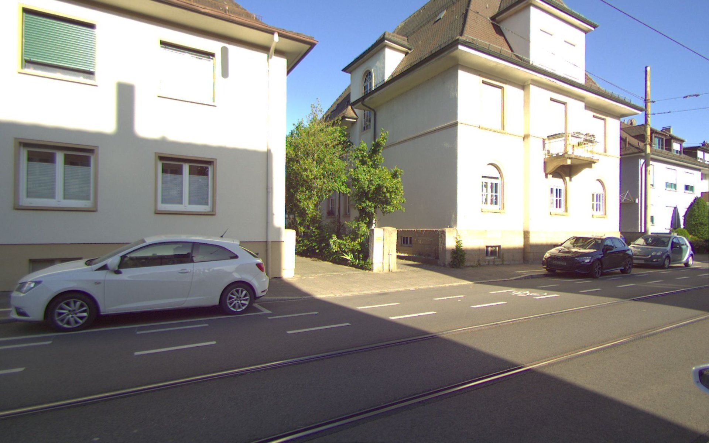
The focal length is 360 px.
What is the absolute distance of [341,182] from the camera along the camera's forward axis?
21.3 metres

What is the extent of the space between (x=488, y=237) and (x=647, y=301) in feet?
26.9

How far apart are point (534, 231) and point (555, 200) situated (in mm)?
2681

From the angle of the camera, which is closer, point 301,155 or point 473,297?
point 473,297

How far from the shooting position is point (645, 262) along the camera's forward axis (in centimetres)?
1816

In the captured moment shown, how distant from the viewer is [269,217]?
1091cm

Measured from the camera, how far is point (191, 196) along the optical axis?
10.1m

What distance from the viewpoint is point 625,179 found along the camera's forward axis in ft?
90.3

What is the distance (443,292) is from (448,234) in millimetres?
5810

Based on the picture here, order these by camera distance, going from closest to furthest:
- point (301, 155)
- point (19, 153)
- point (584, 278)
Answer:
1. point (19, 153)
2. point (584, 278)
3. point (301, 155)

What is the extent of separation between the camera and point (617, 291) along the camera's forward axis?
8903 millimetres

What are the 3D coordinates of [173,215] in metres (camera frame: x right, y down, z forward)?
(-4.86, -0.21, 9.60)

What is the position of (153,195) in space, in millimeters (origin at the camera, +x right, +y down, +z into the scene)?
(-5259, -722, 9379)

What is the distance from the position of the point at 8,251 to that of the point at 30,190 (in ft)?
4.54

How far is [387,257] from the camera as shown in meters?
13.0

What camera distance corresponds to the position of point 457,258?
14.6 m

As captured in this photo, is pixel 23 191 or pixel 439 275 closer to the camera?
pixel 23 191

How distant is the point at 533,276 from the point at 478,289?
4.27 meters

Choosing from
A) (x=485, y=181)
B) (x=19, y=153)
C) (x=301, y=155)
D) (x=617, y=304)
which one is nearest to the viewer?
(x=617, y=304)

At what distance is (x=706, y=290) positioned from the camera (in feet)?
29.6

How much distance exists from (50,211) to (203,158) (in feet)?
11.7

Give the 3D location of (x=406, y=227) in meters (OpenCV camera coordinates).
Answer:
(2.36, 0.16, 17.55)

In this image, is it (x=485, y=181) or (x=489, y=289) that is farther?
(x=485, y=181)
